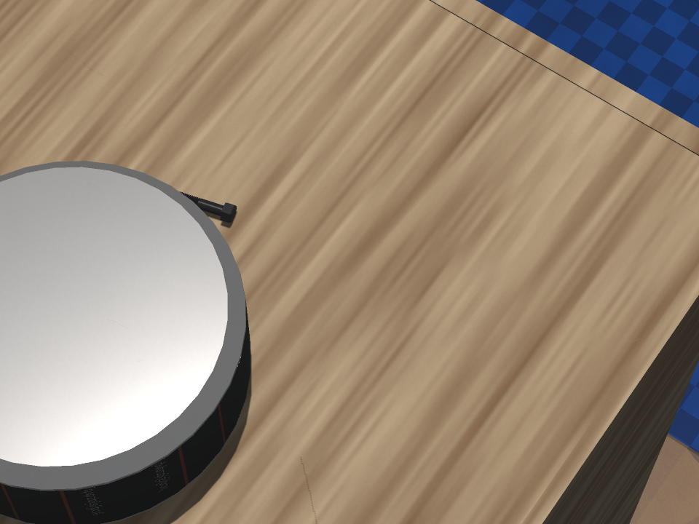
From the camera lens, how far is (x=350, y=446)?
0.46 m

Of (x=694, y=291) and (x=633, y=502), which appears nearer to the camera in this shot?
(x=694, y=291)

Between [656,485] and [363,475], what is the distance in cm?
36.4

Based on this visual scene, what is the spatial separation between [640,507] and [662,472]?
0.02 metres

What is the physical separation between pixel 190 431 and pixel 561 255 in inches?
4.49

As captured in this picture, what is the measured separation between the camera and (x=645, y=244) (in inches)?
19.12

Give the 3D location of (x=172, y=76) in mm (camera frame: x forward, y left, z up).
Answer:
(508, 48, 50)

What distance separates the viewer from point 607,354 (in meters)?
0.47

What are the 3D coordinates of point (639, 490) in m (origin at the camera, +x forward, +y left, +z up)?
(0.688, -0.106, -0.084)

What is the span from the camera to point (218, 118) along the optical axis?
0.50m

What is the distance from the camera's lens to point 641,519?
78.9 centimetres

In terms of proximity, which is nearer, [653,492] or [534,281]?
[534,281]

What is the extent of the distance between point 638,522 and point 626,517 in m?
0.09

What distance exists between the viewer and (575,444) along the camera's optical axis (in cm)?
46.1

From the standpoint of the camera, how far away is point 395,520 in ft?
1.48

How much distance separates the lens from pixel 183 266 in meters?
0.44

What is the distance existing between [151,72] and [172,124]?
17 millimetres

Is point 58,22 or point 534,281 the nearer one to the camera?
point 534,281

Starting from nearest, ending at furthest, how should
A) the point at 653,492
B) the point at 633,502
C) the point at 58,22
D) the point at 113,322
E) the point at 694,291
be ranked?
the point at 113,322 < the point at 694,291 < the point at 58,22 < the point at 633,502 < the point at 653,492

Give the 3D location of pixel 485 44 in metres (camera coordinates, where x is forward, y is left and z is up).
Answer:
(0.513, -0.037, 0.059)

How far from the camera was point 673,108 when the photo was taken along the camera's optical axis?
5.756ft

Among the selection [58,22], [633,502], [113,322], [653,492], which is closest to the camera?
[113,322]

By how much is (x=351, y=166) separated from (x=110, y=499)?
0.380ft
